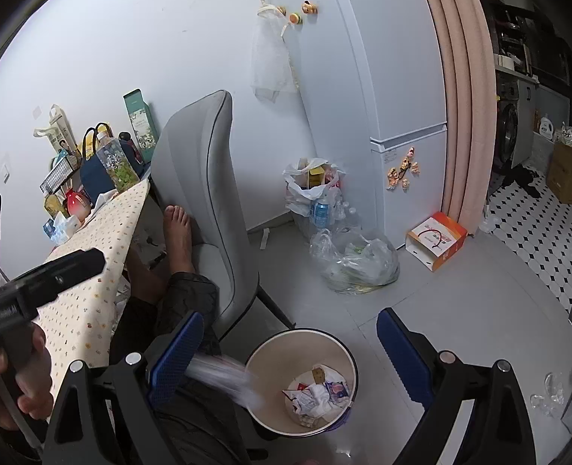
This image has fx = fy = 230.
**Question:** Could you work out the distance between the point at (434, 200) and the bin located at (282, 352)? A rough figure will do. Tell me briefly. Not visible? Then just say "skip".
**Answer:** roughly 0.99m

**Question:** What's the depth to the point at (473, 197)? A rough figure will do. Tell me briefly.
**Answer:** Estimated at 0.80m.

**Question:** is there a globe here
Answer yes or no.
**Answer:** No.

